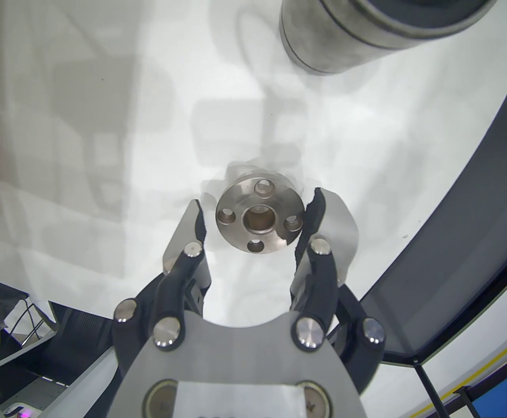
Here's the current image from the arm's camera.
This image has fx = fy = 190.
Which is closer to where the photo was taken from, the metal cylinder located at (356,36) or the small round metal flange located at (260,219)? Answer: The nearer to the camera, of the metal cylinder located at (356,36) and the small round metal flange located at (260,219), is the metal cylinder.
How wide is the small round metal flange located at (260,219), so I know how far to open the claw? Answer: In reality, the small round metal flange located at (260,219) is 5 centimeters wide.
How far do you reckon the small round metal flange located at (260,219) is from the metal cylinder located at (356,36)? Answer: Going straight from the small round metal flange located at (260,219) to the metal cylinder located at (356,36) covers 9 centimeters.
